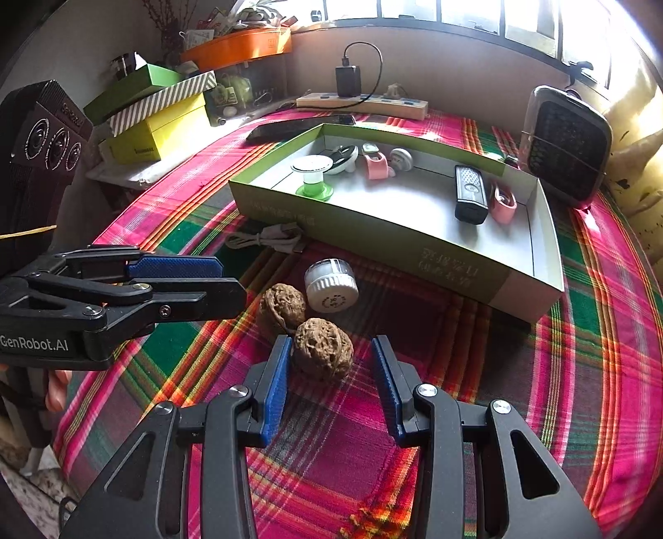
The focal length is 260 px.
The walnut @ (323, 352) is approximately 0.025 metres in width.
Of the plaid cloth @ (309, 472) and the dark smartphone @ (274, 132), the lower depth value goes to the plaid cloth.
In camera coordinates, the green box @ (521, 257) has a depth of 0.155 metres.
